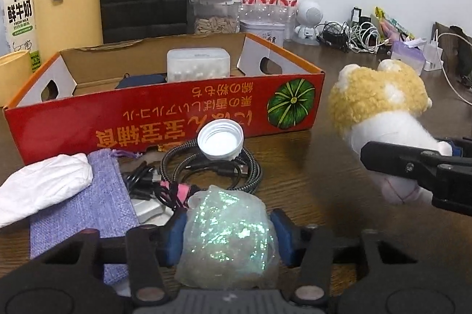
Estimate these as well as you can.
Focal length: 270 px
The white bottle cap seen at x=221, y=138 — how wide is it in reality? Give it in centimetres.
Approximately 4.2 cm.
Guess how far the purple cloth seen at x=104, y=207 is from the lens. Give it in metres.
Approximately 0.166 m.
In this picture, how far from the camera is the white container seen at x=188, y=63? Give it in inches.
Approximately 10.0 in.
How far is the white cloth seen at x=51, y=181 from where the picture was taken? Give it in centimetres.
Approximately 18.2 cm.
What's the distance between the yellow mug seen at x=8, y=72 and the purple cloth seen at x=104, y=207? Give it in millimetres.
Approximately 371 mm.
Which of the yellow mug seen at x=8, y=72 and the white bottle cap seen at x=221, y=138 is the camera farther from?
The yellow mug.
